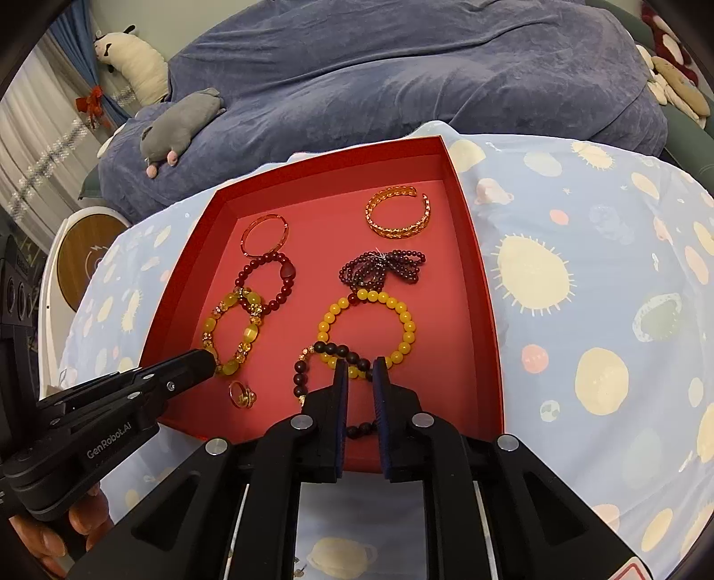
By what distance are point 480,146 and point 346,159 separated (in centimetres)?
15.4

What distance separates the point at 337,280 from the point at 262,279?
0.243 ft

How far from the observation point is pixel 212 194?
37.4cm

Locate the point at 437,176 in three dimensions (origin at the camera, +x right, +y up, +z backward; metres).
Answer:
(0.075, 0.117, -0.236)

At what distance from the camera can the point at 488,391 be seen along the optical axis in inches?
4.66

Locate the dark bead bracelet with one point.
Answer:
(330, 352)

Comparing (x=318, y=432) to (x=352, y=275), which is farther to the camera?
(x=352, y=275)

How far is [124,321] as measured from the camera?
28.5 centimetres

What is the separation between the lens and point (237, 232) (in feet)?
0.94

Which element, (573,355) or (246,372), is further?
(246,372)

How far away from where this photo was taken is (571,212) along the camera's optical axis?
0.613ft

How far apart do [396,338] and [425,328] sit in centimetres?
2.0

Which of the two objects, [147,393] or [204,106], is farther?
[204,106]

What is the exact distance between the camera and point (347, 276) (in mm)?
208

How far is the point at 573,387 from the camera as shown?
0.414ft

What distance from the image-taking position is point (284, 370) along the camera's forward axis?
187 mm

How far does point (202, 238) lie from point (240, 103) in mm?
1084

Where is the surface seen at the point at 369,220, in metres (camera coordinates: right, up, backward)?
(0.009, 0.067, -0.225)
